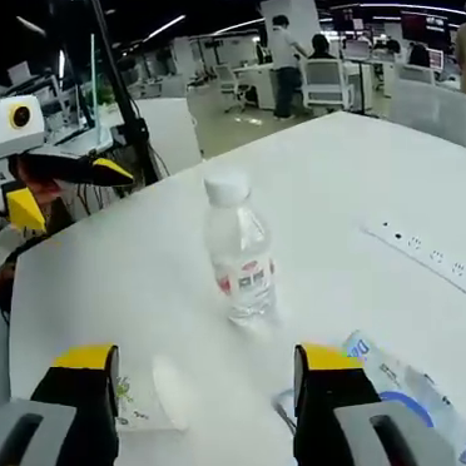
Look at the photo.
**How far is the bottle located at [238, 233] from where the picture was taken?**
20.3 centimeters, roughly.

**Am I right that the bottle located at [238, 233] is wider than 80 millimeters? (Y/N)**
N

